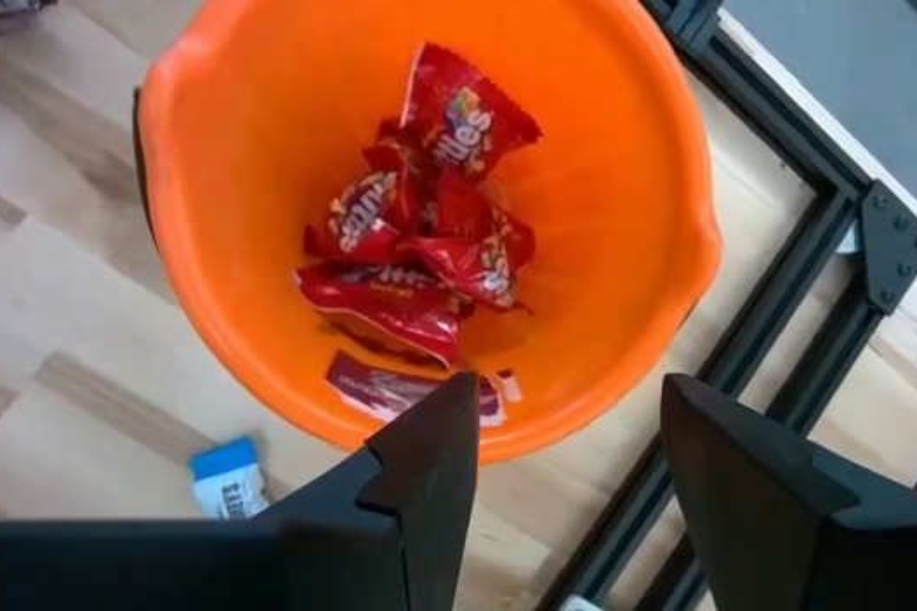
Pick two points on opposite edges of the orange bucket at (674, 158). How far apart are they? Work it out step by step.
Real size: about 16.5 cm
Edge pixels: (151, 231), (718, 231)
Size in pixels = 718 - 151 = 567 px
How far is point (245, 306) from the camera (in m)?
0.170
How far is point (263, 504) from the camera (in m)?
0.278
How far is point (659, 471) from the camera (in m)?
0.323
